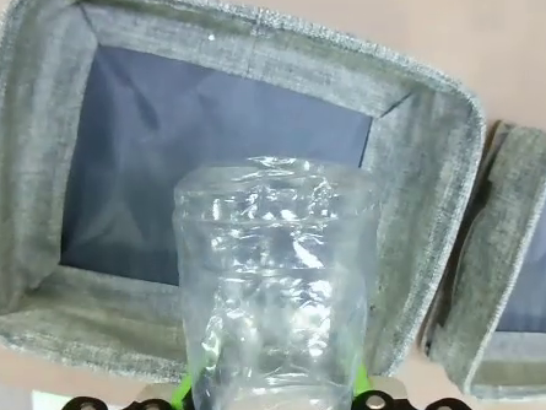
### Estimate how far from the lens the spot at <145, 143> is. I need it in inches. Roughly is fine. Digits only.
12

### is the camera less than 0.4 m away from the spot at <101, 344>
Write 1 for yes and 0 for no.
1

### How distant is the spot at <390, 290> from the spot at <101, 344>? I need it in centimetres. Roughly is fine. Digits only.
20

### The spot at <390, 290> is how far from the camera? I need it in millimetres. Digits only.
312

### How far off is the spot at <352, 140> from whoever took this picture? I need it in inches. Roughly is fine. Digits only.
13

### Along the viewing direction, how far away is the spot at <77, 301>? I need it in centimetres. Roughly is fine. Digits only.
31

